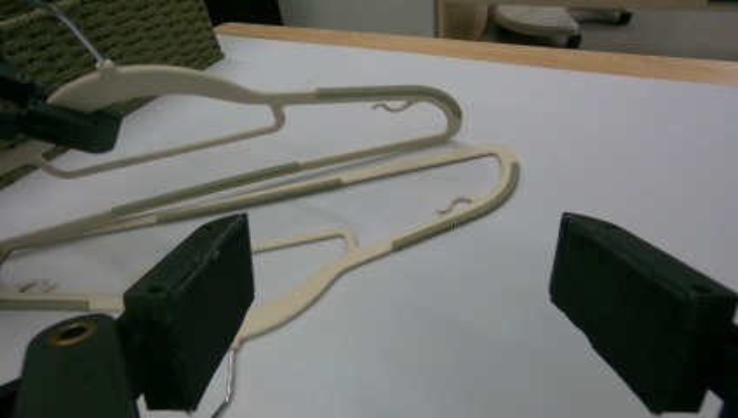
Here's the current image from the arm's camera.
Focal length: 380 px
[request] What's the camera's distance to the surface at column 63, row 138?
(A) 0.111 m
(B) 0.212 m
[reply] (B)
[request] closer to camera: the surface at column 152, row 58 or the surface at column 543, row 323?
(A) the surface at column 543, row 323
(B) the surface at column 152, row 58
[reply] (A)
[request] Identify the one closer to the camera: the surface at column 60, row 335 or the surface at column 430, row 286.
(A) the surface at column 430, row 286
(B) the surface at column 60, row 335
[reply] (B)
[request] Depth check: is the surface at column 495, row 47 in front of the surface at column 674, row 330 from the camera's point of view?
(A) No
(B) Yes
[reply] (A)
